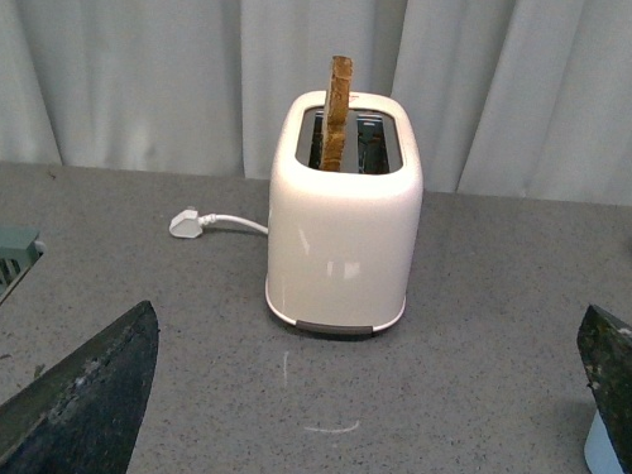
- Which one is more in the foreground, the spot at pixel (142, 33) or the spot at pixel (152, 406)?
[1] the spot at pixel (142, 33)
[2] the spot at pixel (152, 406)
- 2
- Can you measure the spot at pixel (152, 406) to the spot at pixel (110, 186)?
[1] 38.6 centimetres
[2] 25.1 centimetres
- 1
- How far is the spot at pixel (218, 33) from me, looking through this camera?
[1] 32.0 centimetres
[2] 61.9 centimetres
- 2
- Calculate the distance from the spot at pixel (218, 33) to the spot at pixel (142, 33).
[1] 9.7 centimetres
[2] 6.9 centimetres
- 1
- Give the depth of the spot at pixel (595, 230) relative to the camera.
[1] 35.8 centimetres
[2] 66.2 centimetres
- 2
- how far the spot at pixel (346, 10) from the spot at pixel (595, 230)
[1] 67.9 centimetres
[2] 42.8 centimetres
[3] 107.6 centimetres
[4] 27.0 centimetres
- 2
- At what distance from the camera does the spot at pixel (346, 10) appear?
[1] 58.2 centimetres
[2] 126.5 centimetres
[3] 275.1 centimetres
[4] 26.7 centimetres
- 1
